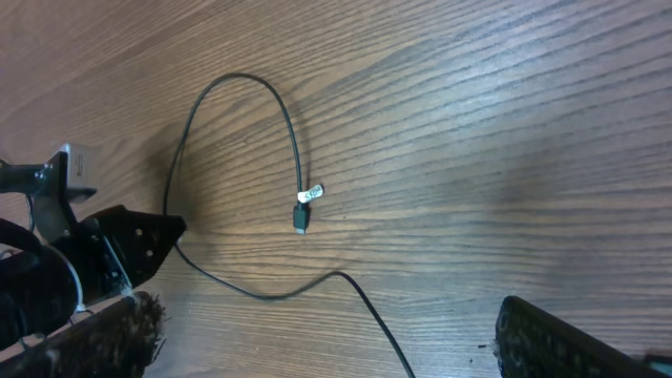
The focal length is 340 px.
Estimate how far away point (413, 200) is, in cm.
26.5
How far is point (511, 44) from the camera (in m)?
0.22
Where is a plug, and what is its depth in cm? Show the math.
Location: (301, 211)
Edges: (301, 203), (301, 233)
Size in pixels = 233 − 203 = 30 px
Actual size ≈ 2.8 cm
Distance from the camera = focal length × actual size ÷ size in pixels = 340 × 2.8 ÷ 30 = 31.7 cm
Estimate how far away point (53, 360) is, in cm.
6.1
